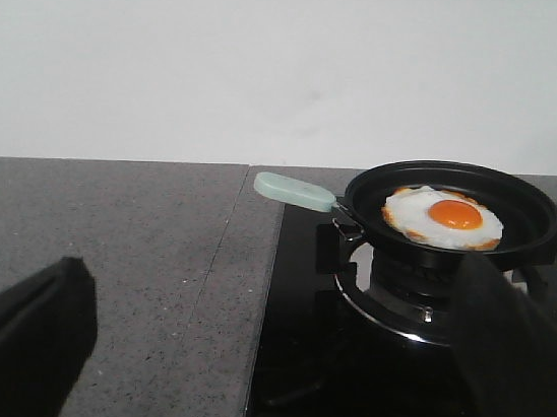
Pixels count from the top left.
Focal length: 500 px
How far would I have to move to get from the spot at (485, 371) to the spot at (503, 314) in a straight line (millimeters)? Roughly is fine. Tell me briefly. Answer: They're about 12 mm apart.
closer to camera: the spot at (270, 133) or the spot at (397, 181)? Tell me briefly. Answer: Pretty sure it's the spot at (397, 181).
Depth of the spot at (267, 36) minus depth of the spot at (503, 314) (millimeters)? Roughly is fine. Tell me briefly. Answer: My estimate is 542 mm.
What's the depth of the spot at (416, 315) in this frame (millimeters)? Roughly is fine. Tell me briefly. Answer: The spot at (416, 315) sits about 396 mm away.
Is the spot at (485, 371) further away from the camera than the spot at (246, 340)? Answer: no
